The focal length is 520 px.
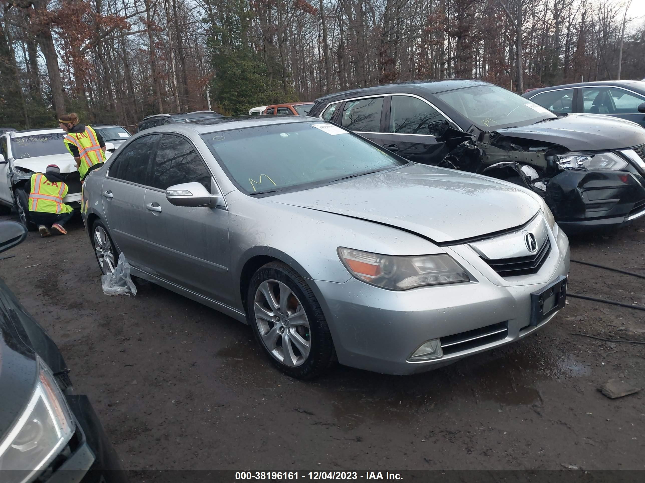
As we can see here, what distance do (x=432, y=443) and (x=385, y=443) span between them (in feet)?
0.75

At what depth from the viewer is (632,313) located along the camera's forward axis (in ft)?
12.2

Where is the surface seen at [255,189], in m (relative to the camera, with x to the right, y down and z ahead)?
(-0.46, -0.35, 3.57)

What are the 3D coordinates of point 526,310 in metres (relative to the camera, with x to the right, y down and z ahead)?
(1.10, 0.37, 2.84)

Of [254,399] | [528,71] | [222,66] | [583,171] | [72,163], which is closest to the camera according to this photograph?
[254,399]

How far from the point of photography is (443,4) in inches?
1187

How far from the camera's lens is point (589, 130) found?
5371 millimetres

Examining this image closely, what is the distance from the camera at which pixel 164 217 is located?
4121 millimetres

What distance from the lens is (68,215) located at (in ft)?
28.0

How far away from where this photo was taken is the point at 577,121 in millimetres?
5809

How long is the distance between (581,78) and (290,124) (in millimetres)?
49684

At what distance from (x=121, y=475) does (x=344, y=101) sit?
5.90m

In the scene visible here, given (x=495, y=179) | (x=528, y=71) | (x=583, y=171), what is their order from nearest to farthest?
(x=495, y=179), (x=583, y=171), (x=528, y=71)

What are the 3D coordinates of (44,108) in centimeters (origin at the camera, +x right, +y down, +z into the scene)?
(-1624, -780, 3058)

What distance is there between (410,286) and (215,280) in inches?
63.2

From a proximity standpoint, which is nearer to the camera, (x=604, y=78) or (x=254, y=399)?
(x=254, y=399)

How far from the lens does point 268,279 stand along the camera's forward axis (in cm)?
323

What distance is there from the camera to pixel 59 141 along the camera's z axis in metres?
10.0

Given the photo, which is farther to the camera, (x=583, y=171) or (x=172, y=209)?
(x=583, y=171)

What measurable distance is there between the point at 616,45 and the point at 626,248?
56.5 metres

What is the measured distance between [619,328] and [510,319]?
49.6 inches

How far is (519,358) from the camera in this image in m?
3.28

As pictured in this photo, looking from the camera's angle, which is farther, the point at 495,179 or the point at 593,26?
the point at 593,26
